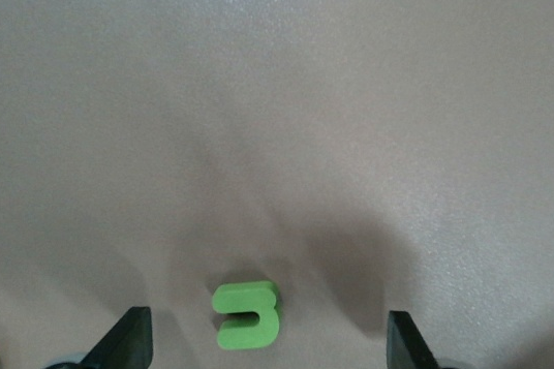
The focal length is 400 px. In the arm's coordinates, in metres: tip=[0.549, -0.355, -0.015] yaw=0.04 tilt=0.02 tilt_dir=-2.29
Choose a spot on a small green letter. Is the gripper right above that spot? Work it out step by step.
Small green letter: at (252, 331)
Where the gripper would land: (270, 329)
Offset right in the image ≈ -0.006 m
Offset up in the image ≈ 0.007 m
Image right, in the arm's axes = (cos(yaw), sin(yaw)) = (cos(0.04), sin(0.04)) = (0.999, 0.040)
Image up, in the arm's axes = (-sin(yaw), cos(yaw)) = (-0.040, 0.999)
Move = offset right · image right + offset up · image up = -0.006 · (0.999, 0.040) + 0.007 · (-0.040, 0.999) = (-0.006, 0.007) m
Goal = tip + move = (0.549, -0.355) + (-0.006, 0.007) = (0.543, -0.348) m
Length of the move = √((-0.006)² + 0.007²) = 0.009 m
Lined up (within 0.02 m)? 0.009 < 0.02, so yes
